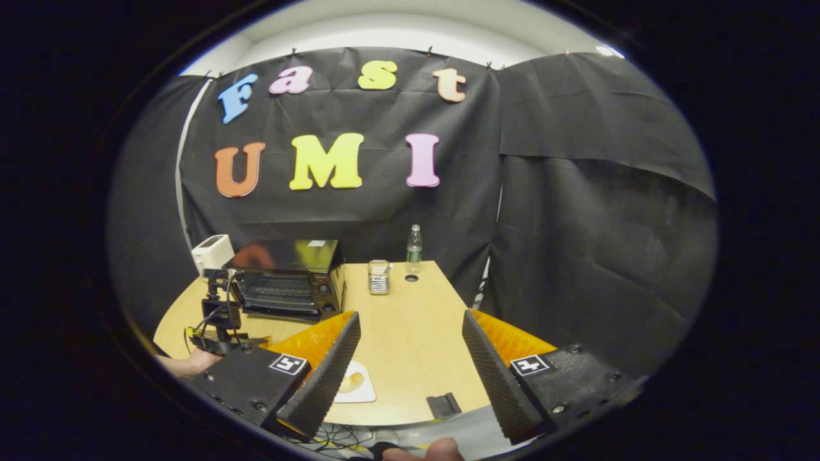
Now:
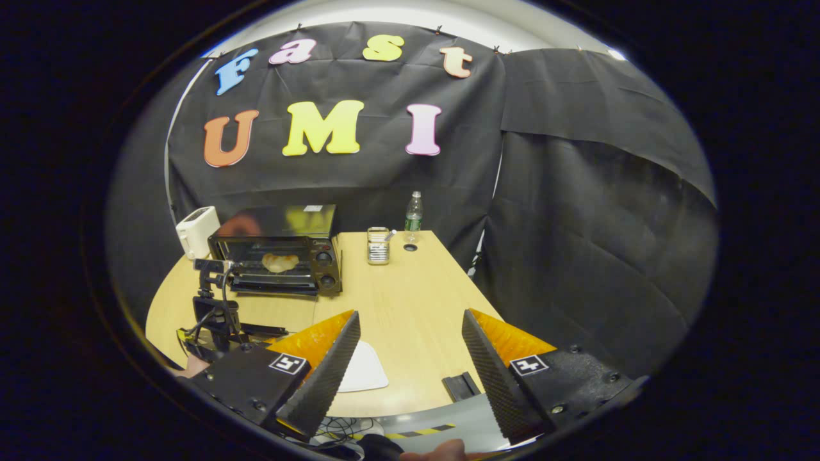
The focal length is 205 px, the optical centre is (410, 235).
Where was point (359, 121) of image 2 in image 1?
[360, 155]
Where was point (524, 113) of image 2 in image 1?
[522, 134]
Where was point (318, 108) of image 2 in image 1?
[320, 142]
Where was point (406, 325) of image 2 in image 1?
[398, 351]
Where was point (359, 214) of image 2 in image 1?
[362, 248]
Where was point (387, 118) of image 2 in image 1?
[386, 150]
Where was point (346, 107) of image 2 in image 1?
[346, 141]
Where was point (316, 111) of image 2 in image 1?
[318, 144]
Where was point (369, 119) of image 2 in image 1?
[369, 152]
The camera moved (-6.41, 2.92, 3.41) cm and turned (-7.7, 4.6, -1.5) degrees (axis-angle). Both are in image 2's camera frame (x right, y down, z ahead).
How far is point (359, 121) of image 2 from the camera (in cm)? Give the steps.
In image 1: (360, 155)
Lens distortion: too large to triangulate
Depth by eye ≈ 77.6 cm
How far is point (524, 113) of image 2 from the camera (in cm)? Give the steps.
In image 1: (522, 134)
Lens distortion: too large to triangulate
Depth by eye ≈ 77.1 cm
